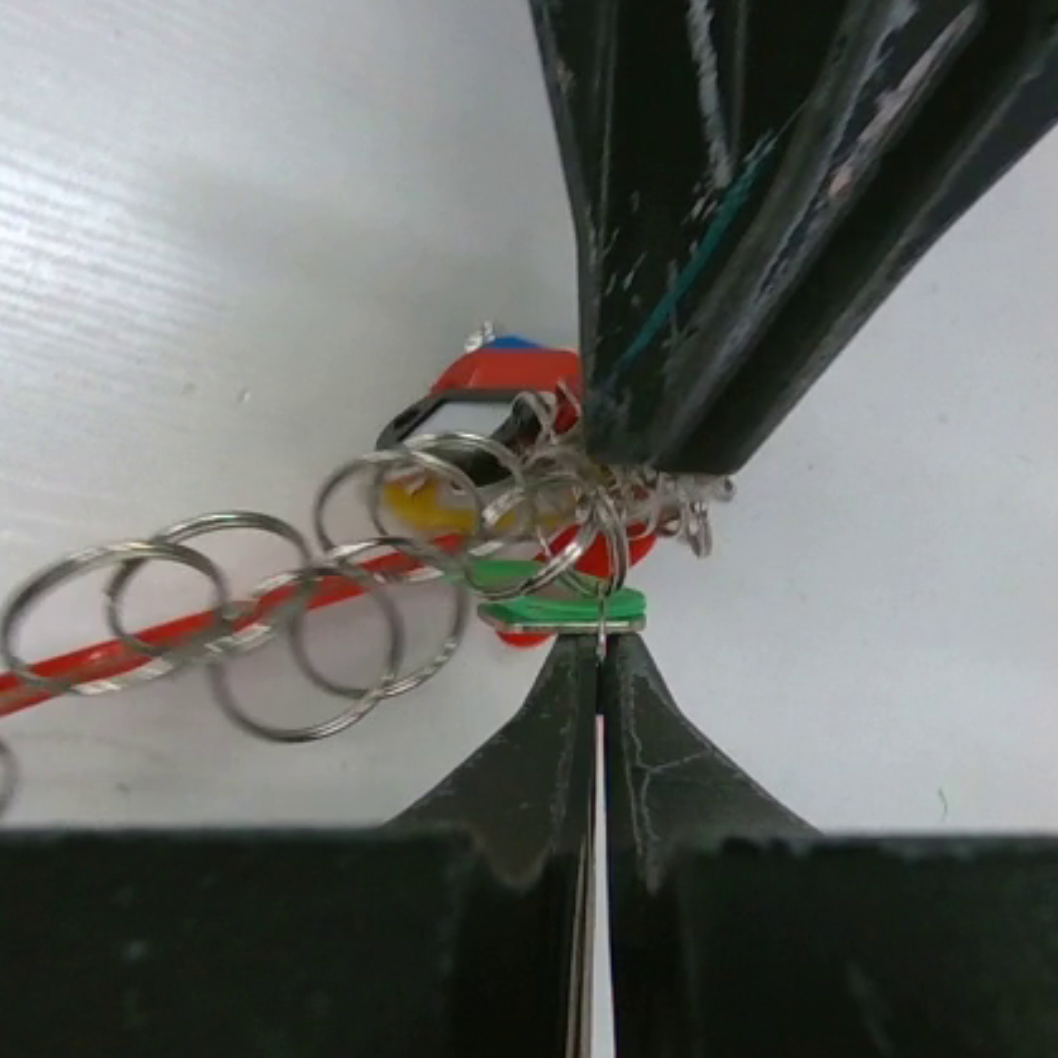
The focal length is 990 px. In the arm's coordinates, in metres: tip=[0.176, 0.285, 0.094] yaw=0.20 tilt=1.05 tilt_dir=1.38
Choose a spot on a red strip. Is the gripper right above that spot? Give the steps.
Red strip: pixel (112, 650)
Spot straight below the gripper: (398, 629)
Error right in the image ≈ -0.057 m
Error up in the image ≈ -0.003 m
Image right, in the arm's axes = (cos(yaw), sin(yaw)) = (cos(0.20), sin(0.20)) = (0.980, 0.199)
Image up, in the arm's axes = (-sin(yaw), cos(yaw)) = (-0.199, 0.980)
Move = error right · image right + error up · image up = -0.057 · (0.980, 0.199) + (-0.003) · (-0.199, 0.980) = (-0.055, -0.014) m
Goal = tip + move = (0.176, 0.285) + (-0.055, -0.014) = (0.121, 0.271) m
Length of the move = √((-0.055)² + (-0.014)²) = 0.057 m
Lined up (within 0.02 m)? 0.057 ≥ 0.02, so no
